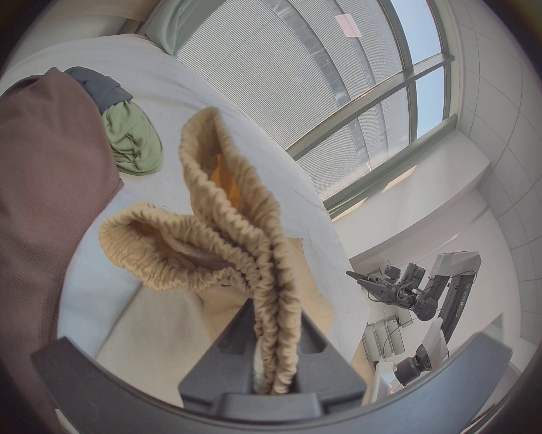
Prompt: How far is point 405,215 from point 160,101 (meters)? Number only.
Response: 2.373

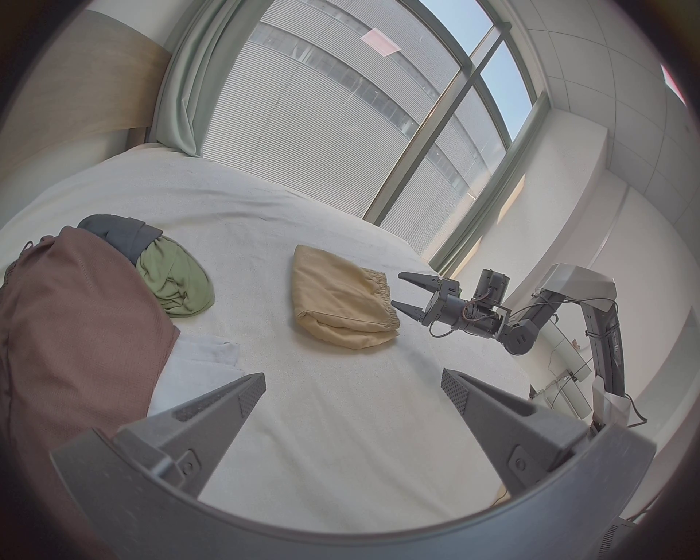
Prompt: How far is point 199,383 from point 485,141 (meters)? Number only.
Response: 2.368

